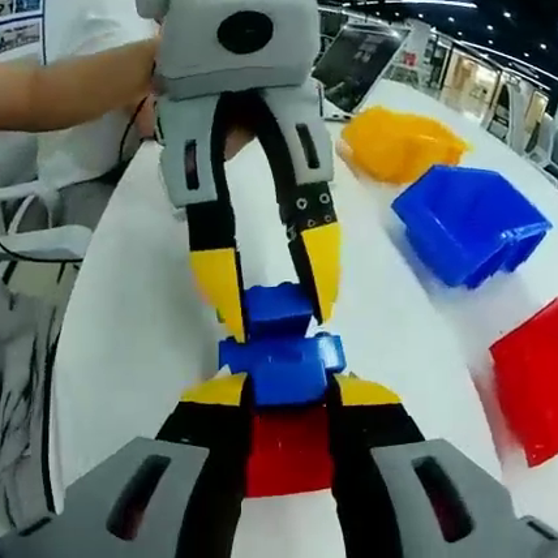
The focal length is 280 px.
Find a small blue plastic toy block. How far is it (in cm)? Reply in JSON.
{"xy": [278, 309], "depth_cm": 12.9}
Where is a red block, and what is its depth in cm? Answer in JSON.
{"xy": [290, 460], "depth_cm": 8.1}
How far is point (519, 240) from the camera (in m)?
0.182
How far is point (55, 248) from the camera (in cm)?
31.3
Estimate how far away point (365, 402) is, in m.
0.083
